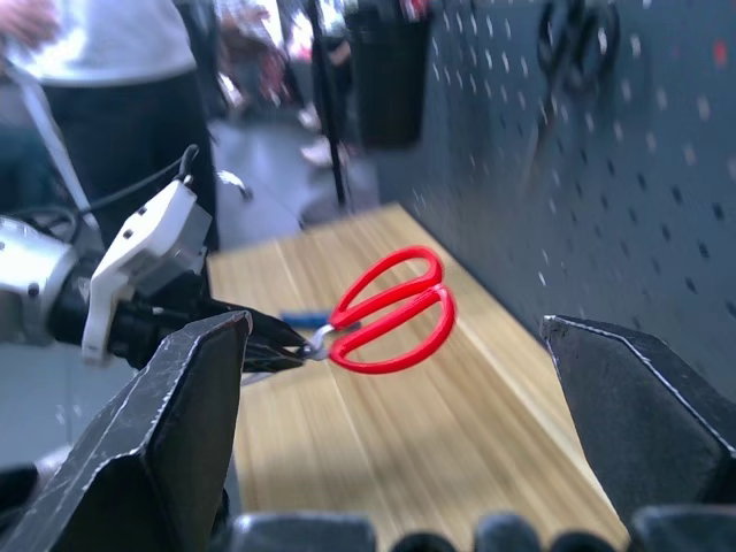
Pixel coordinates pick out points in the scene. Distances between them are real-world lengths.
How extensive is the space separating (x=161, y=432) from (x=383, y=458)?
0.31 meters

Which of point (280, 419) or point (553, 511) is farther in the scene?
point (280, 419)

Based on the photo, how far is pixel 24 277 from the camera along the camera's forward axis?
0.25m

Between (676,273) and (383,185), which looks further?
(383,185)

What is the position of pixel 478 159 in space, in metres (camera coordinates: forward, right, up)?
(0.427, 0.110, 0.110)

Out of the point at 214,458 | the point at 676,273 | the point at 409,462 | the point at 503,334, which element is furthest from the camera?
the point at 503,334

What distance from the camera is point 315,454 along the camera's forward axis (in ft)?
1.15

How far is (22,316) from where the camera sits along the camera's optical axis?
0.830 ft

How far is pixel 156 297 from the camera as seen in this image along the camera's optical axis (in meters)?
0.26

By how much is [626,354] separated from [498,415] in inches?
12.17

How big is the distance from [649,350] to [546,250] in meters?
0.32

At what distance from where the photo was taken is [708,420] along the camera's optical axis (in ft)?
0.20

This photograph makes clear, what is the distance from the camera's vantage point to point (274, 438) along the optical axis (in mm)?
366

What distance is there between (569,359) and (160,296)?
0.758 feet

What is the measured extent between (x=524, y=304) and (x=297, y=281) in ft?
0.85

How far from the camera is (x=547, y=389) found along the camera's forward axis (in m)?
0.38

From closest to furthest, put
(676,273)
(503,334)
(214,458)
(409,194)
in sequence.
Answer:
(214,458) → (676,273) → (503,334) → (409,194)

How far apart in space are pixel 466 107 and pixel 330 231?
277 mm

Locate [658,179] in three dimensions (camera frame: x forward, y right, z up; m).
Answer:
(0.256, 0.169, 0.055)

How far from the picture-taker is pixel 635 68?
0.821ft

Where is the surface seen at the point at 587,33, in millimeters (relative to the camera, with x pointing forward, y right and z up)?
(259, 130, 140)

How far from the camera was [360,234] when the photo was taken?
2.043 ft

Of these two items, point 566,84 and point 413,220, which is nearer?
point 566,84
